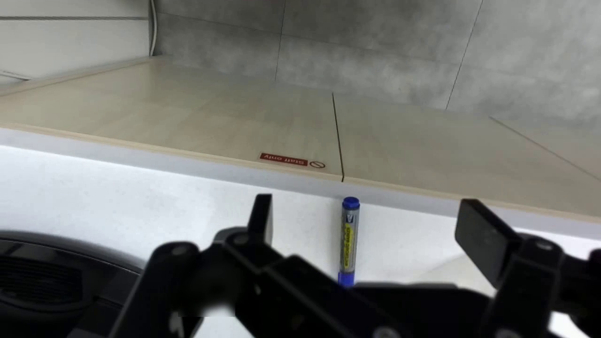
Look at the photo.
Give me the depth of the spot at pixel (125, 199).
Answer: 0.39 m
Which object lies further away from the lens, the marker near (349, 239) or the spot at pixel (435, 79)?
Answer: the spot at pixel (435, 79)
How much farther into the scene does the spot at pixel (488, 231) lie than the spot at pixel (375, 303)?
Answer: 0.05 m
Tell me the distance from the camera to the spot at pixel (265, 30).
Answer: 1.14 m
